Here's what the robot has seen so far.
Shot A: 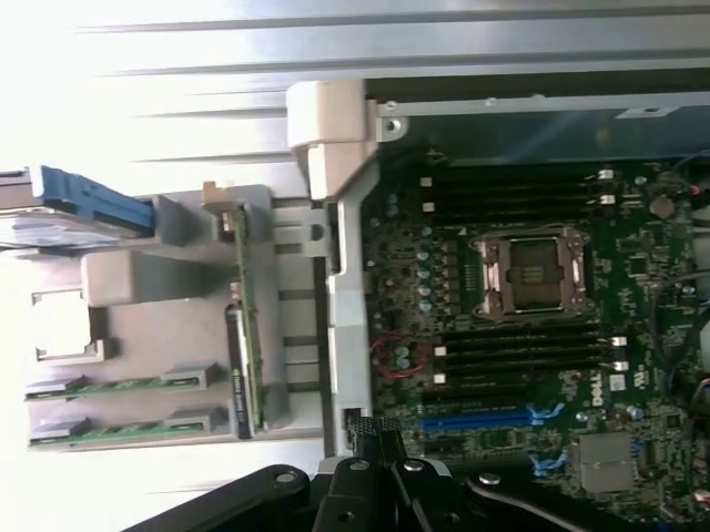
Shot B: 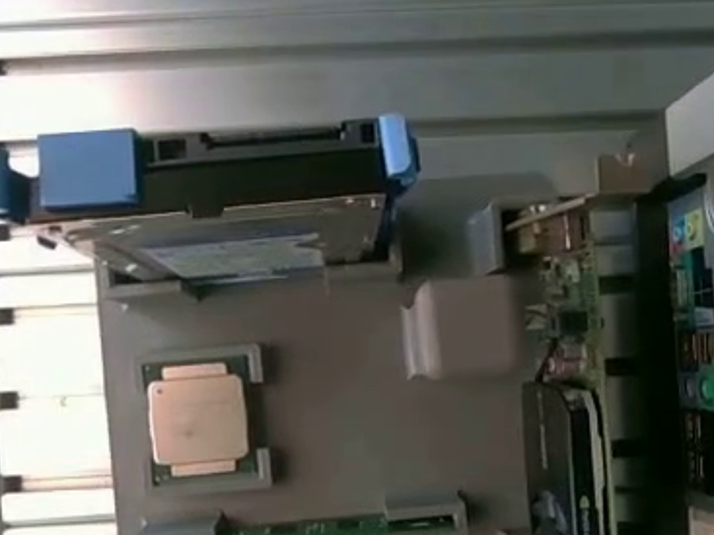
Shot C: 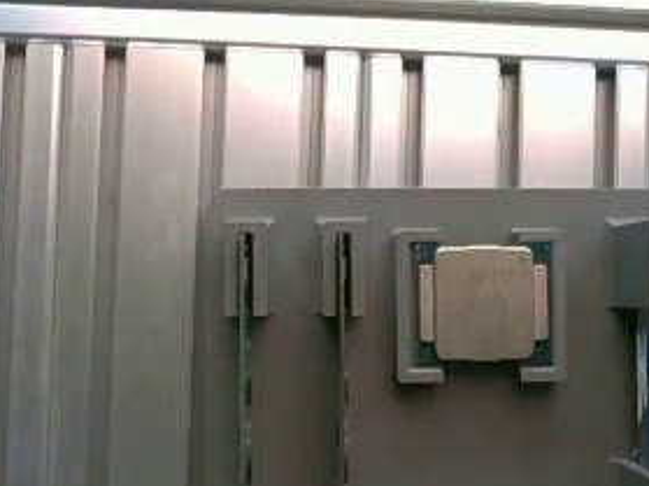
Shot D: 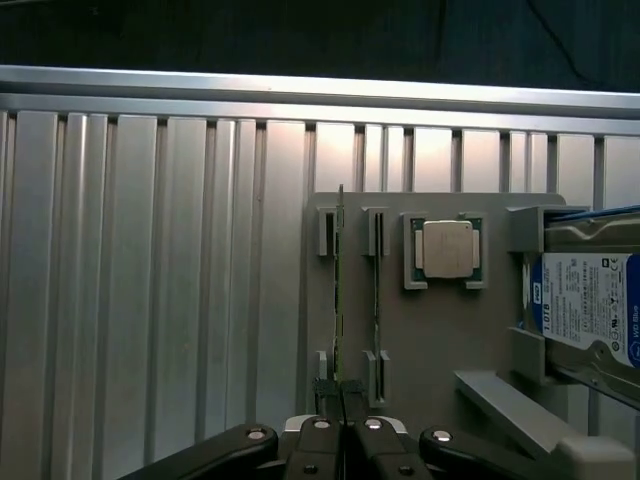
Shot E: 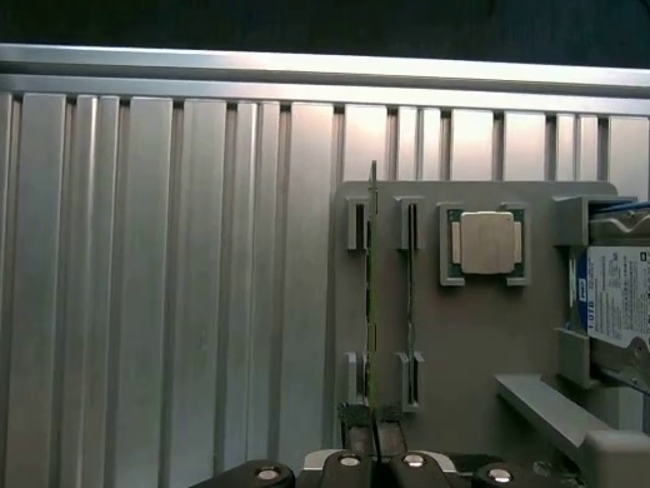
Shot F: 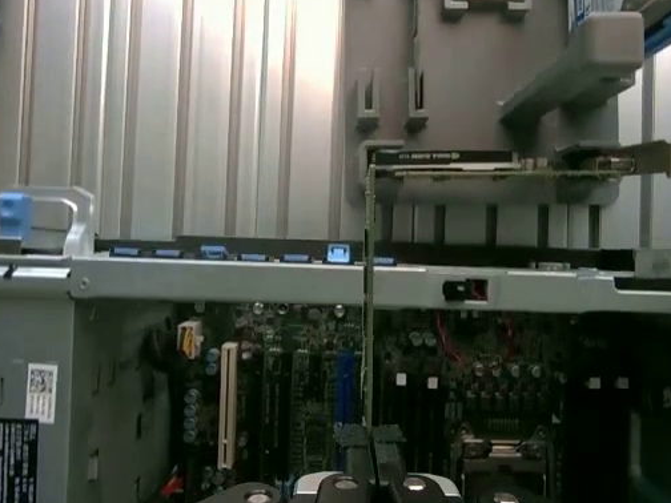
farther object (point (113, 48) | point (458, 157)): Point (113, 48).
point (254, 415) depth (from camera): 0.38 m.
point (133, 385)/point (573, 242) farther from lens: Point (573, 242).
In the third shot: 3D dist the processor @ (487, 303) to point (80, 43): 0.19 m.
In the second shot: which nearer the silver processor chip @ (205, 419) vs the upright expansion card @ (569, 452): The upright expansion card.
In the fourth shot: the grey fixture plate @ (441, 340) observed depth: 0.31 m.
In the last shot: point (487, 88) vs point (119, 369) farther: Point (487, 88).
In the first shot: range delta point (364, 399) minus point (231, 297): -0.16 m.
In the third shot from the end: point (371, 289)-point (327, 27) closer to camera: Point (371, 289).
